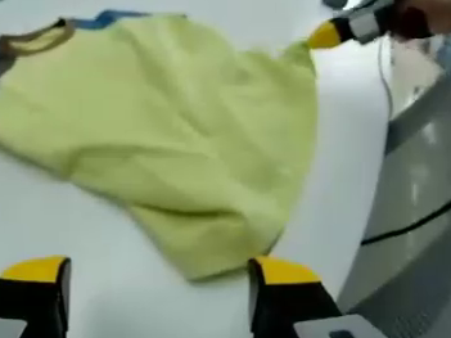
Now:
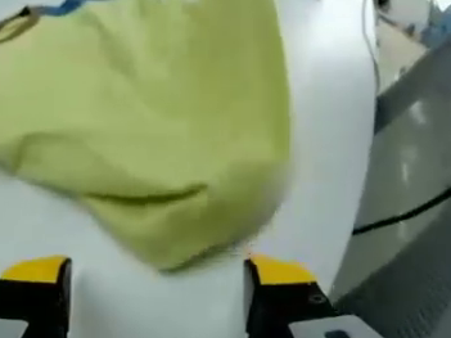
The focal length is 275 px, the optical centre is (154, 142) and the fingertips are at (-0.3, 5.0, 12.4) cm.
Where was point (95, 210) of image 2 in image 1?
[142, 220]
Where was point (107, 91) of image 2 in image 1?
[146, 109]
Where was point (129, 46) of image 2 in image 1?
[166, 66]
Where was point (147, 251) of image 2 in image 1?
[185, 260]
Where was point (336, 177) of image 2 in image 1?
[349, 195]
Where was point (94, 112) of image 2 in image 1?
[139, 127]
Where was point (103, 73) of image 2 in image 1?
[141, 91]
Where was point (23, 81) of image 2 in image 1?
[67, 92]
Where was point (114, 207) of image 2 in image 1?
[159, 219]
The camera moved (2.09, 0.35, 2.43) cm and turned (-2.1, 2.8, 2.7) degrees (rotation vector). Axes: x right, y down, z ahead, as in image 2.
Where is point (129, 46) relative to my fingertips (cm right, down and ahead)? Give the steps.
Match in image 1: (166, 66)
Lens distortion: too large to triangulate
Estimated depth ~ 28.0 cm
Right of the camera ~ -2.7 cm
Down from the camera ~ -10.2 cm
From the fingertips = (right, down, depth) - fingertips = (-2.7, -10.2, 28.0) - (-0.3, 5.0, 12.4) = (-2.4, -15.2, 15.6) cm
Would closing now pinch that exact spot? no
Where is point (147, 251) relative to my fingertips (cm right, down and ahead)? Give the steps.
Match in image 1: (185, 260)
Lens distortion: too large to triangulate
Estimated depth ~ 14.1 cm
Right of the camera ~ -0.4 cm
Down from the camera ~ 5.9 cm
From the fingertips = (right, down, depth) - fingertips = (-0.4, 5.9, 14.1) - (-0.3, 5.0, 12.4) = (-0.1, 0.9, 1.7) cm
Would closing now pinch that exact spot? no
